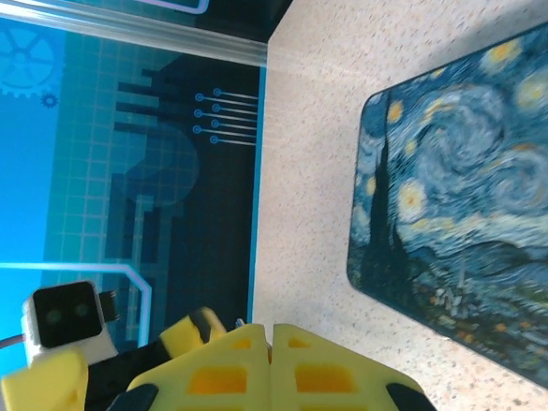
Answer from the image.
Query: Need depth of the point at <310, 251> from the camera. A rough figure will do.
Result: 49 centimeters
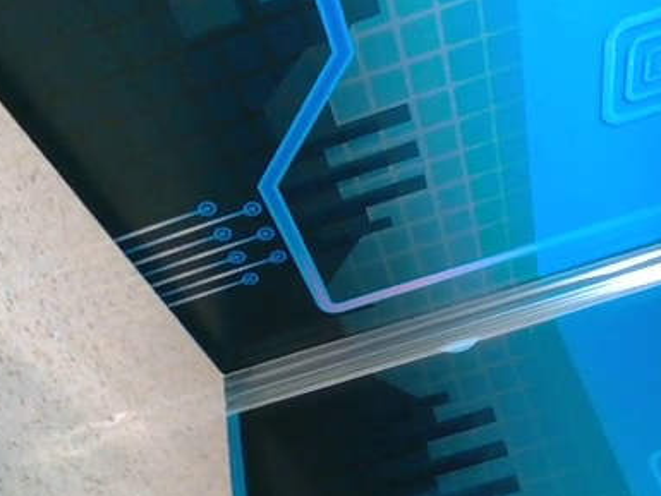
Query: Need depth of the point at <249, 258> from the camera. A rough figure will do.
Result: 72 centimeters
